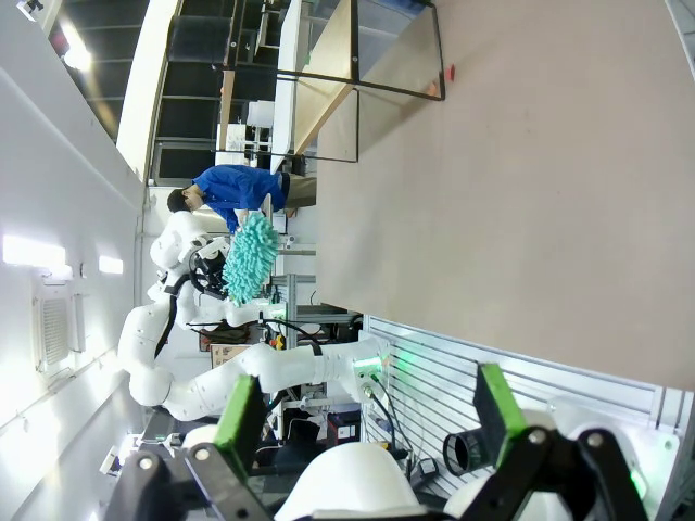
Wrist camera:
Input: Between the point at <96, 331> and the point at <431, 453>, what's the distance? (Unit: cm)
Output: They're about 387.1 cm apart.
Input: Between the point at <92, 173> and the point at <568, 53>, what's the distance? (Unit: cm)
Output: They're about 410.7 cm apart.
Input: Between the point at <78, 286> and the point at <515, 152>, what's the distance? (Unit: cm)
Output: They're about 378.7 cm apart.
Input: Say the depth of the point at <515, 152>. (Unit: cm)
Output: The camera is 43.6 cm from the point at <515, 152>.
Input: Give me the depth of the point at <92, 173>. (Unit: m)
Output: The camera is 3.258 m from the point at <92, 173>.
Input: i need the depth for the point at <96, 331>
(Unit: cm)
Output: 347.8 cm or so.
